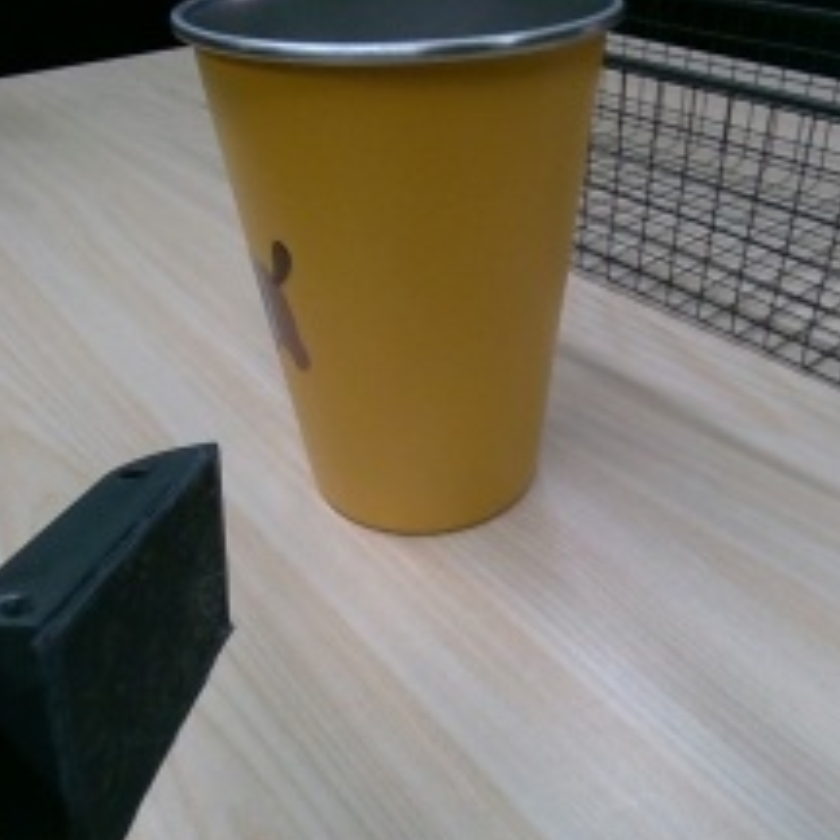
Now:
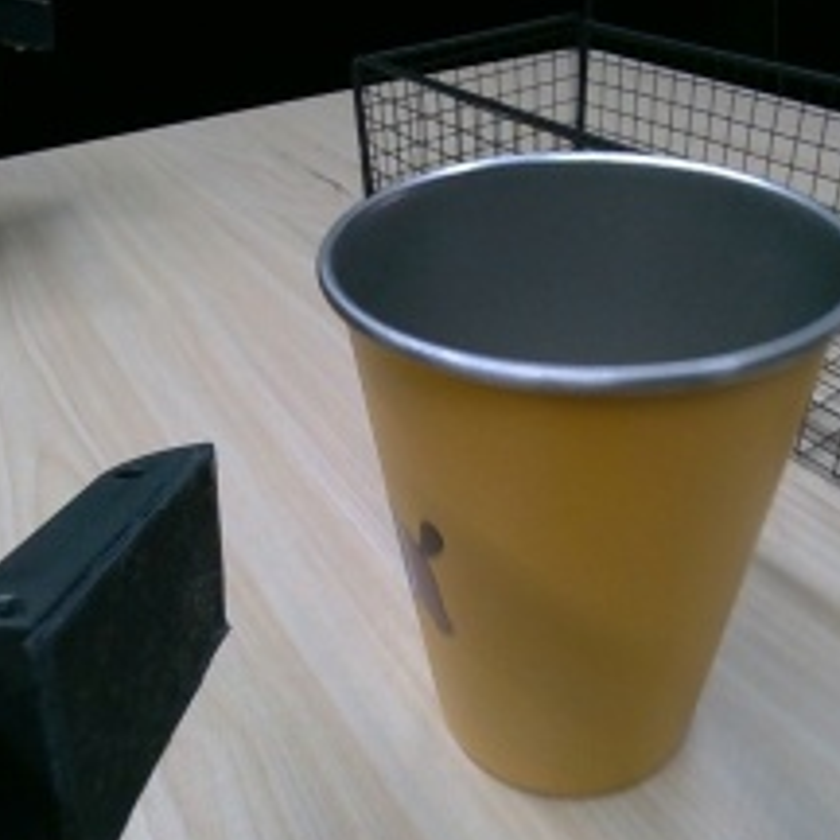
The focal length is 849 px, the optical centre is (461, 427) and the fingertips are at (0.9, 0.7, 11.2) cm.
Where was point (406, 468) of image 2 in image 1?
[255, 189]
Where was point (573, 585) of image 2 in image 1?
[405, 281]
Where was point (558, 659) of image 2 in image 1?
[402, 368]
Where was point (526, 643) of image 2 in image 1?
[373, 355]
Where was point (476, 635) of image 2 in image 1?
[329, 359]
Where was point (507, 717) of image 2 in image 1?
[367, 448]
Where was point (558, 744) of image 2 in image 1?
[417, 472]
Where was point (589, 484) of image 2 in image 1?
[408, 165]
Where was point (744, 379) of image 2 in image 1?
[524, 50]
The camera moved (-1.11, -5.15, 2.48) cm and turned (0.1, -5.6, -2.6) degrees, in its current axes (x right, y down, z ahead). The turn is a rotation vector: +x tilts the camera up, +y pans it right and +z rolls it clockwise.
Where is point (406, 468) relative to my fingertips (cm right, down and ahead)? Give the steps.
Match in image 1: (255, 189)
Lens distortion: small
Without the rotation = (255, 189) rotated by (-0.1, 5.6, 2.6) degrees = (352, 188)
Shift in y = 188 - 468 = -280 px
Pixels from centre = 188 - 427 = -239 px
Depth = (focal length * move down - pixels from centre * move ahead) / shift = (849 * (-5.15) - (-239) * 2.48) / (-280) = (-4372.35 - (-592.72)) / (-280) = -3779.63 / (-280) = 13.5 cm
Right of the camera = (x - centre x) * depth / focal length = (406 - 461) * 13.5 / 849 = -0.9 cm
Down from the camera = (y - centre y) * depth / focal length = (468 - 427) * 13.5 / 849 = 0.7 cm
Offset = (right, down, depth) - fingertips = (-0.9, 0.7, 13.5) - (0.9, 0.7, 11.2) = (-1.8, 0.0, 2.3) cm
Between the fingers? no
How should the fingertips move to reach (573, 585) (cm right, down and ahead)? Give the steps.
Match in image 1: (405, 281)
Lens distortion: small
Without the rotation = (405, 281) rotated by (-0.1, 5.6, 2.6) degrees = (495, 282)
Shift in y = 282 - 585 = -303 px
Pixels from centre = 282 - 427 = -145 px
Depth = (focal length * move down - pixels from centre * move ahead) / shift = (849 * (-5.15) - (-145) * 2.48) / (-303) = (-4372.35 - (-359.6)) / (-303) = -4012.75 / (-303) = 13.2 cm
Right of the camera = (x - centre x) * depth / focal length = (573 - 461) * 13.2 / 849 = 1.7 cm
Down from the camera = (y - centre y) * depth / focal length = (585 - 427) * 13.2 / 849 = 2.5 cm
Offset = (right, down, depth) - fingertips = (1.7, 2.5, 13.2) - (0.9, 0.7, 11.2) = (0.8, 1.8, 2.0) cm
Between the fingers? no
